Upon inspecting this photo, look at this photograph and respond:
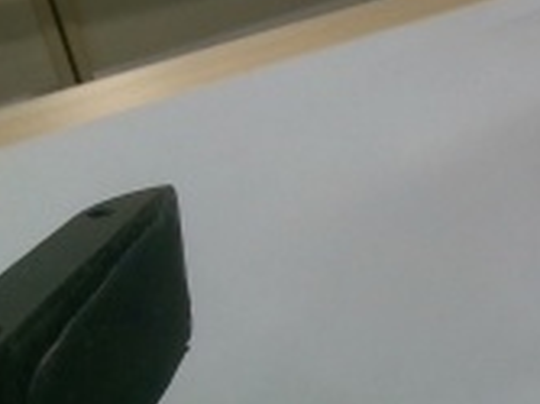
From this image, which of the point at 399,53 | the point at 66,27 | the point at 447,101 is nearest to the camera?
the point at 447,101

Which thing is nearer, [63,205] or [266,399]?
[266,399]

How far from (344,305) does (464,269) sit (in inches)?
1.77

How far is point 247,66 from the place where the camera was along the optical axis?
46.6 centimetres

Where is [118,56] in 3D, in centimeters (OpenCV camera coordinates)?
(-30.3, -30.1, 152.2)

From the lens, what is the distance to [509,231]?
10.16 inches

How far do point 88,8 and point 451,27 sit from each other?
1.151m

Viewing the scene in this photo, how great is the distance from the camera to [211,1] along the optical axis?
1.560m

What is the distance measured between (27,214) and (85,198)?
0.076ft

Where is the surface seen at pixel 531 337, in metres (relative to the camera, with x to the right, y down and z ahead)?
(0.083, 0.044, 0.214)

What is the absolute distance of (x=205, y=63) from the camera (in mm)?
478

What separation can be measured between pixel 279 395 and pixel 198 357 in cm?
3.3

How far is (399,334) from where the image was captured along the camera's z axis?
226 mm

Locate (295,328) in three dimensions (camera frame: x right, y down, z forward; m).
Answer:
(0.009, 0.042, 0.237)

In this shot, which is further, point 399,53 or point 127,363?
point 399,53

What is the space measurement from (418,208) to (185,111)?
0.494 feet

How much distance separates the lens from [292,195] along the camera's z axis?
30.1cm

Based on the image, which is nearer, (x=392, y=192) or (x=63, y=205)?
(x=392, y=192)

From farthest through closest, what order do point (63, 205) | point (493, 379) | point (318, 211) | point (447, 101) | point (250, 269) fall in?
point (447, 101)
point (63, 205)
point (318, 211)
point (250, 269)
point (493, 379)

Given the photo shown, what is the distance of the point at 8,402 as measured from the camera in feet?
0.216

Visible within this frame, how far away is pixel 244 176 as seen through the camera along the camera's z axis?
0.317 m

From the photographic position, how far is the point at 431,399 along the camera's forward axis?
7.99 inches

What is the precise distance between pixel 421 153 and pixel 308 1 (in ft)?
4.730
